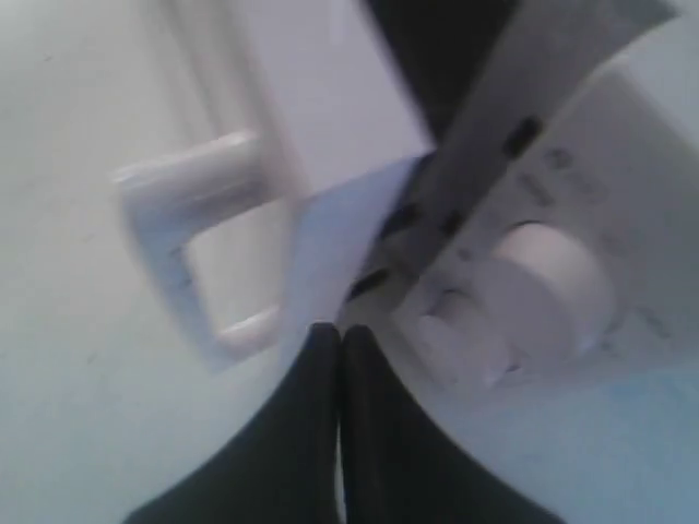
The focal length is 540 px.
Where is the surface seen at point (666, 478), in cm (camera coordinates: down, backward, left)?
(14.8, -33.4, -19.6)

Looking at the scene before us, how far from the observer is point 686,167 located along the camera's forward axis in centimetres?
11.3

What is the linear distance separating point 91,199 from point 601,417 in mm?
375

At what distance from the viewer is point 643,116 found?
116mm

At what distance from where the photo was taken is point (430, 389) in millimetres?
345

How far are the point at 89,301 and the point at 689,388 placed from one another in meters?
0.40

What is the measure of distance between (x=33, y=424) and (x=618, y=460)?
353mm

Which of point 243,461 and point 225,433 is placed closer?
point 243,461

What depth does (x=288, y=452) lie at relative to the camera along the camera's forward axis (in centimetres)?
7.3

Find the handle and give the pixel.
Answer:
(187, 217)

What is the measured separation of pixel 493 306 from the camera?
0.582ft

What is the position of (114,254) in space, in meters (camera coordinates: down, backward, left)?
(0.012, -0.370, 0.160)

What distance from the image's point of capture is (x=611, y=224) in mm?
134

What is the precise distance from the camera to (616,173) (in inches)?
4.90

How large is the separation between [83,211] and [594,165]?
13.89 inches

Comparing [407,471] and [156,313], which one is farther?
[156,313]

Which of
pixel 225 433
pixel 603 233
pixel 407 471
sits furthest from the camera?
pixel 225 433

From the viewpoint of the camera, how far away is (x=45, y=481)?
1.002 feet
